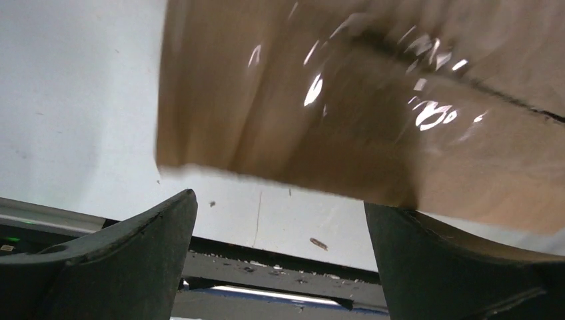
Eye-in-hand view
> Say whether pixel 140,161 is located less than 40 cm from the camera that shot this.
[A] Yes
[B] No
A
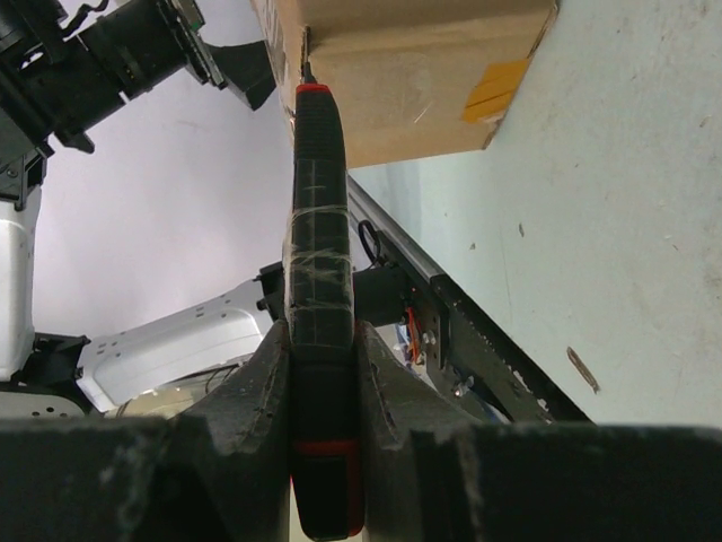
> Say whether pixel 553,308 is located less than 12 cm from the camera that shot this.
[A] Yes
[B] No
B
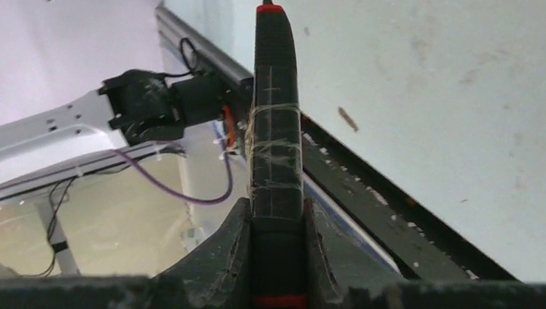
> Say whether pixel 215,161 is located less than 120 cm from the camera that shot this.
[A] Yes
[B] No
A
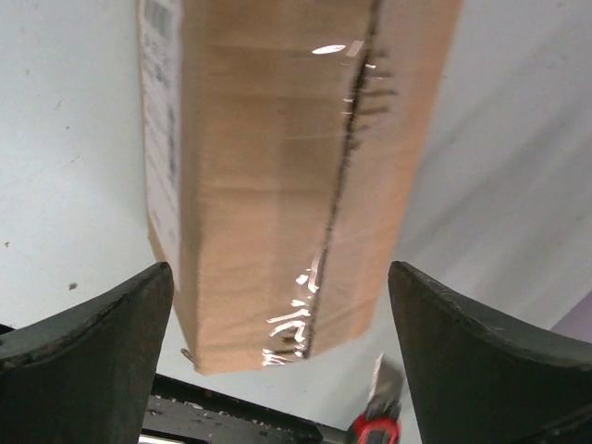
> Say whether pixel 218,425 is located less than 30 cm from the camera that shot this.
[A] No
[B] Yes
A
